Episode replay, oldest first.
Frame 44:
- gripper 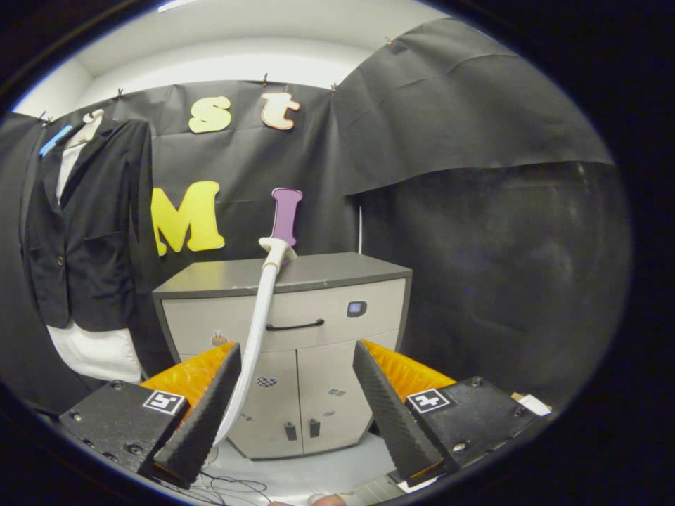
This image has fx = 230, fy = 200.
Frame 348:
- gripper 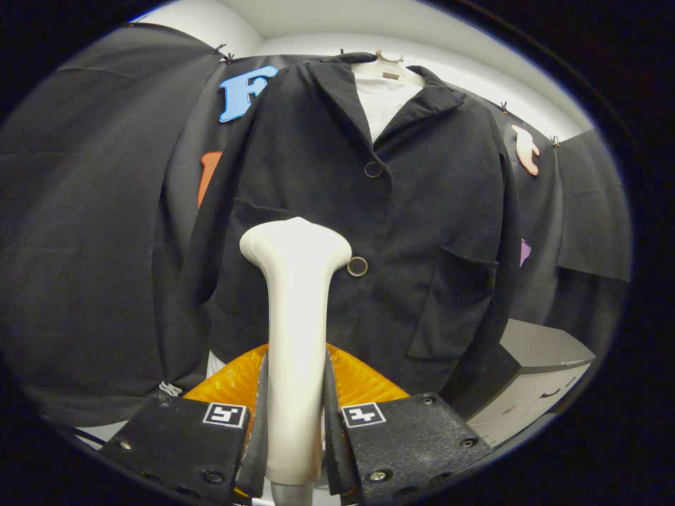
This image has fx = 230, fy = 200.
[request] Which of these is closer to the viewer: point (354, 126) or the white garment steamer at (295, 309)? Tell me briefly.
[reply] It's the white garment steamer at (295, 309).
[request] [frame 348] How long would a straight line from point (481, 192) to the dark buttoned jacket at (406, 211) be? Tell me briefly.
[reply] It's about 4.8 inches.
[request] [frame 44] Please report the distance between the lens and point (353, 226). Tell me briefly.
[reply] I'd say 41.0 inches.
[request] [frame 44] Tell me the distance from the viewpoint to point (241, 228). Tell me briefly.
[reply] It's 34.1 inches away.
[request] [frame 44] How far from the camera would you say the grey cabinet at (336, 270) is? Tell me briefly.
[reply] Depth: 20.1 inches.
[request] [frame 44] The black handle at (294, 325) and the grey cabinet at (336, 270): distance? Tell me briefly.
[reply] Somewhere around 6.6 inches.
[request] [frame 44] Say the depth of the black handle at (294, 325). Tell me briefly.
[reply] Depth: 16.4 inches.
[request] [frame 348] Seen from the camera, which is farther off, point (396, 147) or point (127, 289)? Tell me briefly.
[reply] Point (127, 289), it's more distant.
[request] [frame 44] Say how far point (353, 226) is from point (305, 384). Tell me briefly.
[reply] That's roughly 30.8 inches.
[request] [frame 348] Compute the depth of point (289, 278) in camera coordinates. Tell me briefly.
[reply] Point (289, 278) sits about 5.2 inches away.
